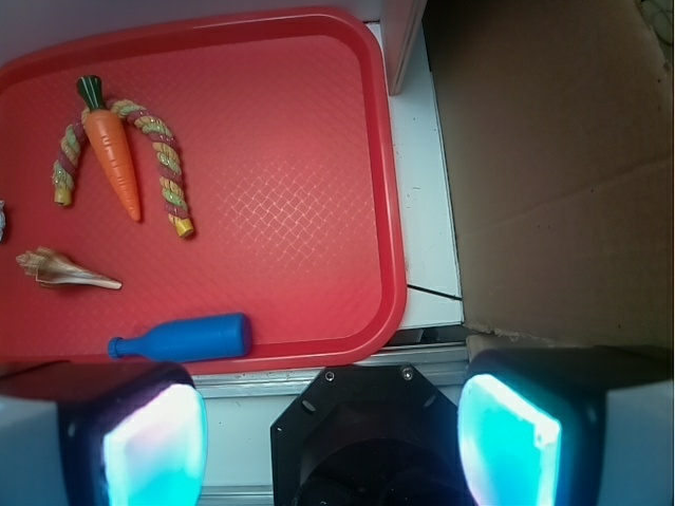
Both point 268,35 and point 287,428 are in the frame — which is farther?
point 268,35

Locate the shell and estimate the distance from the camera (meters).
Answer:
[57, 270], 0.261 meters

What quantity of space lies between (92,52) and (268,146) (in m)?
0.194

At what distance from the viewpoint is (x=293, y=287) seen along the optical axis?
28.4 cm

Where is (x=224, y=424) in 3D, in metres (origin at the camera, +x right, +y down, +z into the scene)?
(-0.092, 0.140, 0.275)

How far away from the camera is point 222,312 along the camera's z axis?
281mm

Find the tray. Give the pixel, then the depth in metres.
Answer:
(316, 210), 0.290 metres

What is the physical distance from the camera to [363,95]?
0.300 meters

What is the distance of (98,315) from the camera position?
27.9 cm

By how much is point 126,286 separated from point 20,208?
0.434ft

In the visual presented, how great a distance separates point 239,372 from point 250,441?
2.31 inches

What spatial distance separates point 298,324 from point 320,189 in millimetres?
113

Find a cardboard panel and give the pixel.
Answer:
(548, 157)

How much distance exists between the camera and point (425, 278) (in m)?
0.288

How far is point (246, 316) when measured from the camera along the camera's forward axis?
0.280m

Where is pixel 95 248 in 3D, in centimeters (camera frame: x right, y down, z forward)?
(-20.9, -0.4, 28.4)

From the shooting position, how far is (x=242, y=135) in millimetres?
295

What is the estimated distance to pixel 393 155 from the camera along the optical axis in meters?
0.292

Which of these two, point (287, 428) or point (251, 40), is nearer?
point (287, 428)
